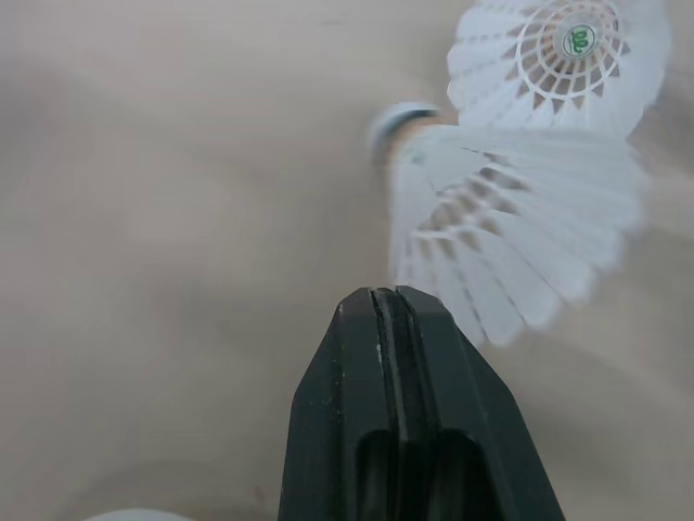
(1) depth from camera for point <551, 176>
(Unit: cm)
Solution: 14cm
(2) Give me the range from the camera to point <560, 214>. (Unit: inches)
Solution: 5in
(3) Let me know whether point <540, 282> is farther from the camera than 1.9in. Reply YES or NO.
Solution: YES
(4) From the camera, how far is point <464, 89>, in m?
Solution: 0.15m
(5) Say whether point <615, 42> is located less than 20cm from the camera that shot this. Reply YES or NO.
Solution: YES
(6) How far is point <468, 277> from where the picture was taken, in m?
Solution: 0.12m
